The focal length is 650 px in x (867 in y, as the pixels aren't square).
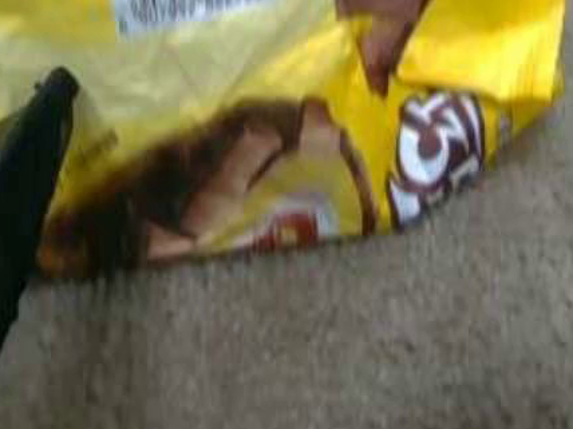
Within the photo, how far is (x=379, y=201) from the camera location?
0.144m

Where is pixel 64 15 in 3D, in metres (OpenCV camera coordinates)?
(-0.042, -0.028, 0.122)

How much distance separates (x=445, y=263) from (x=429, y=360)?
17mm

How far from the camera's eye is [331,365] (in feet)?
0.464

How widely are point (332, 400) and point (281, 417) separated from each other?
11 mm

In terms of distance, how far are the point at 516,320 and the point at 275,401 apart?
5.5 cm

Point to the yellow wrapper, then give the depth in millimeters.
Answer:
(173,24), 126 millimeters

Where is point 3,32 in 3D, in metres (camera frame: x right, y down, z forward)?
(-0.053, -0.026, 0.122)

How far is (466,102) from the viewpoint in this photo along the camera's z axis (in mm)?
141

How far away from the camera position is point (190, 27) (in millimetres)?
127

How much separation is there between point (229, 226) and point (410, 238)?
0.042 metres

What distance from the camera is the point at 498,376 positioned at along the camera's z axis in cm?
14.3

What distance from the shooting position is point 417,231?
0.152 m

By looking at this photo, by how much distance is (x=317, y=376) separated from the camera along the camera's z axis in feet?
0.462

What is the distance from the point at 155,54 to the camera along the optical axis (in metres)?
0.128
